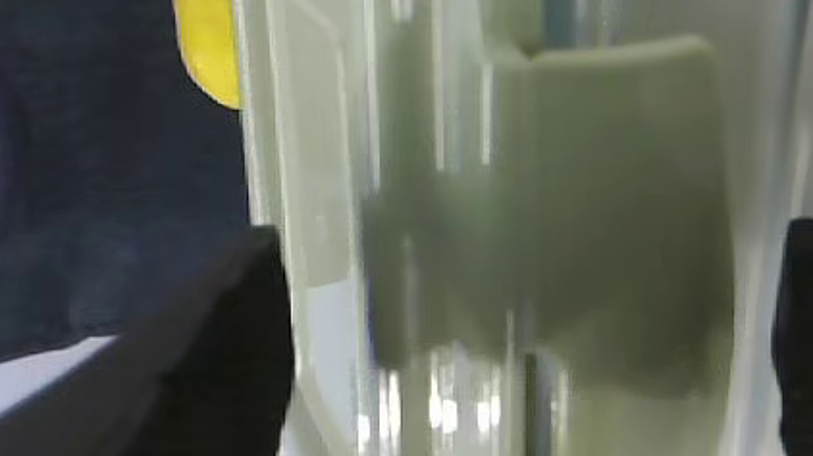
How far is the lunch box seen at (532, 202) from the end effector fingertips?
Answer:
~34 millimetres
